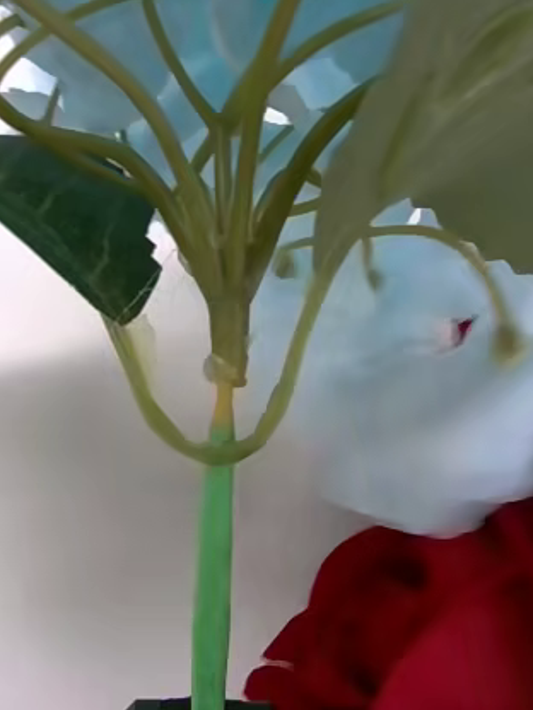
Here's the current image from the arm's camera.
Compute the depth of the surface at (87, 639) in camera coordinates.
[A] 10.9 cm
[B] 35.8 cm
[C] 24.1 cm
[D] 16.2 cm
[D] 16.2 cm
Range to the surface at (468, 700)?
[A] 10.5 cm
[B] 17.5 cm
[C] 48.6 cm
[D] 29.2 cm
[A] 10.5 cm
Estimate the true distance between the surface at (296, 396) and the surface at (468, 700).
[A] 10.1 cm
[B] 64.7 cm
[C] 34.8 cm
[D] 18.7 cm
[A] 10.1 cm
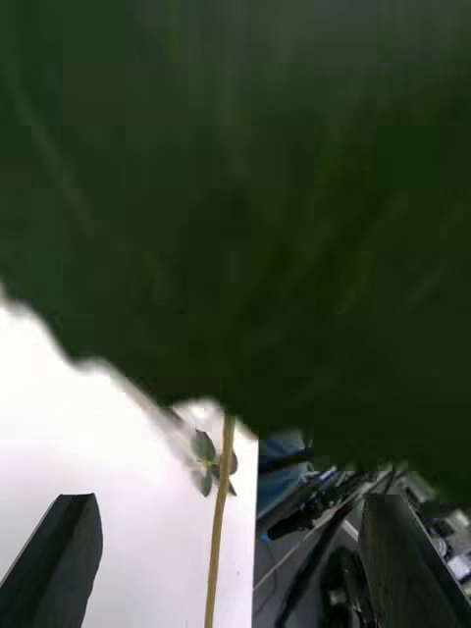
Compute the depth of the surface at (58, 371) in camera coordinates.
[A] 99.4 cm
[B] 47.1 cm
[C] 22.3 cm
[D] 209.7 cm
[B] 47.1 cm
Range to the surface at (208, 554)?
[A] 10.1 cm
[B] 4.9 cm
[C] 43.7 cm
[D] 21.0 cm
[C] 43.7 cm
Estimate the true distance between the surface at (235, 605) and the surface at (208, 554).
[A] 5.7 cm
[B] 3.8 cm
[A] 5.7 cm
